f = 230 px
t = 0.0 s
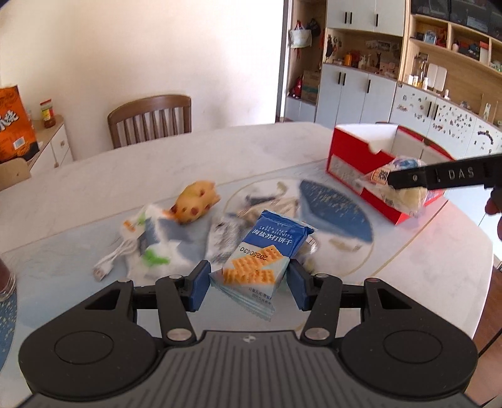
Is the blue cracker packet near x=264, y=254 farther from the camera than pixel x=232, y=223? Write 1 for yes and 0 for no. 0
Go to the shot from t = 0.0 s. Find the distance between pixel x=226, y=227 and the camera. 12.6 inches
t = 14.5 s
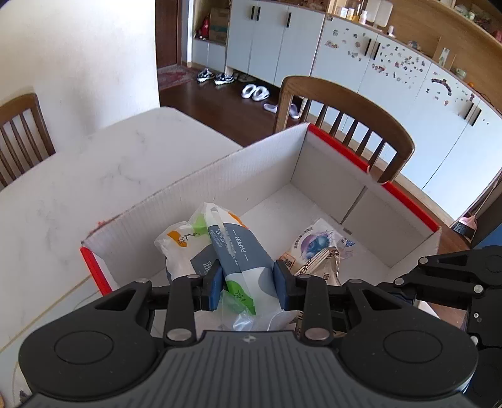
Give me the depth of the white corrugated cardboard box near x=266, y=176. 11.4 inches
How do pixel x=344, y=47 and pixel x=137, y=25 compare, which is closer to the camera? Pixel x=137, y=25
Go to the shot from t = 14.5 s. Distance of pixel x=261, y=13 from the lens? 59.2 inches
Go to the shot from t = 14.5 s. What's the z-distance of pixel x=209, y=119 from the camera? 70.7 inches
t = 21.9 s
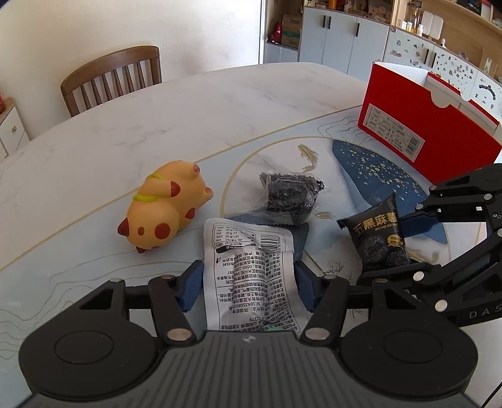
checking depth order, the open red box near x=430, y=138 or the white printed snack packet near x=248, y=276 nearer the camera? The white printed snack packet
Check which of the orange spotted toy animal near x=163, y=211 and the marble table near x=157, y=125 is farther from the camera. The marble table
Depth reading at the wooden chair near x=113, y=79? 30.3 inches
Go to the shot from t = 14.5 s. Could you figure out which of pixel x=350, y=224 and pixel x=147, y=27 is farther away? Pixel x=147, y=27
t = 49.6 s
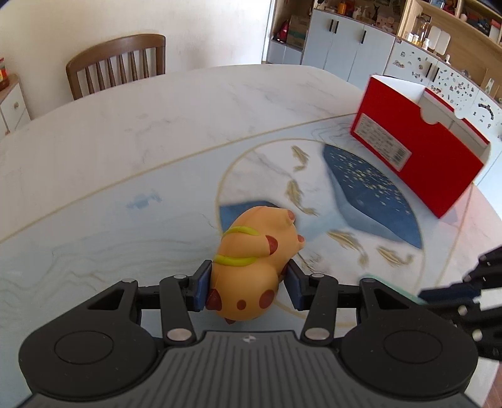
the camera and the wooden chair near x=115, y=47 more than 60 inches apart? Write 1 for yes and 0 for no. 0
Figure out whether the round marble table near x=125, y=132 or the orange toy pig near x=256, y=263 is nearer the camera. The orange toy pig
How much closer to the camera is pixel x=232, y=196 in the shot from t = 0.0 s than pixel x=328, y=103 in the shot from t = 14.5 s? 8.8 inches
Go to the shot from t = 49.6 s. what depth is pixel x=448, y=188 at 8.9 inches
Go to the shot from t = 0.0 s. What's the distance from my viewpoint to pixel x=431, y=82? 57.1 inches
